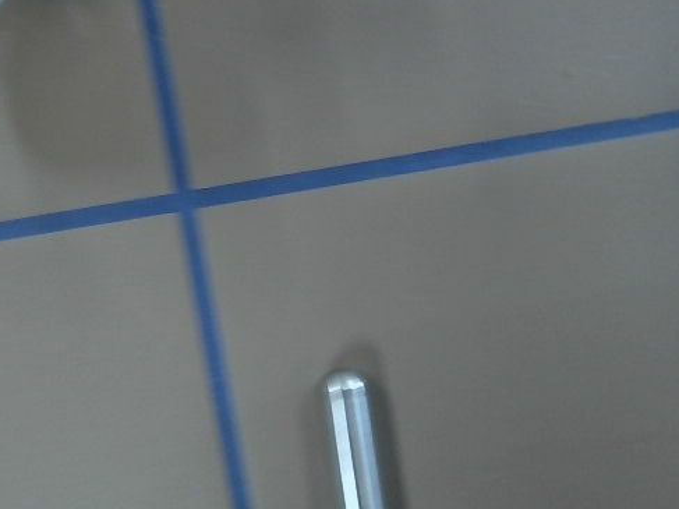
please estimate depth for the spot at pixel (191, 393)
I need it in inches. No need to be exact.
Roughly 13 inches
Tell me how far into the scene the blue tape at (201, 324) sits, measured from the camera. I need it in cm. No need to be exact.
Roughly 33 centimeters
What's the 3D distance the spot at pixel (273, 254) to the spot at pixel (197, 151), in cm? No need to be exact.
Roughly 7 centimeters
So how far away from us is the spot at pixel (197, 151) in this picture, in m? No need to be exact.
Roughly 0.33 meters
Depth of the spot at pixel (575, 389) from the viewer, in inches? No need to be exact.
Roughly 13 inches
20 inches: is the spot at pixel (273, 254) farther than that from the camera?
Nope
